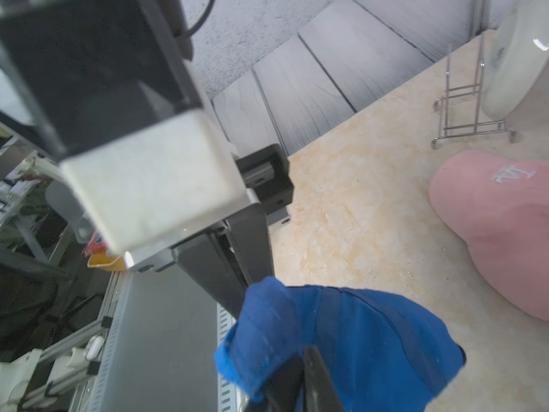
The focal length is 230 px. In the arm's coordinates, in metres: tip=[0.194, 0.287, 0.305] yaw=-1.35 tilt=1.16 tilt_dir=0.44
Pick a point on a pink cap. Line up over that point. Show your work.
Pink cap: pixel (537, 216)
Where the gripper would land: (395, 390)
Error right in the image ≈ 0.195 m
Error up in the image ≈ 0.140 m
Image right, in the arm's axes = (cos(yaw), sin(yaw)) = (cos(-1.35), sin(-1.35)) = (0.219, -0.976)
Image up, in the arm's axes = (-sin(yaw), cos(yaw)) = (0.976, 0.219)
Move = error right × image right + error up × image up = 0.195 × (0.219, -0.976) + 0.140 × (0.976, 0.219) = (0.179, -0.160) m
New position = tip + move = (0.194, 0.287) + (0.179, -0.160) = (0.373, 0.127) m
Distance to move = √(0.179² + (-0.160)²) = 0.240 m
Already lined up (within 0.02 m)? 0.240 ≥ 0.02, so no
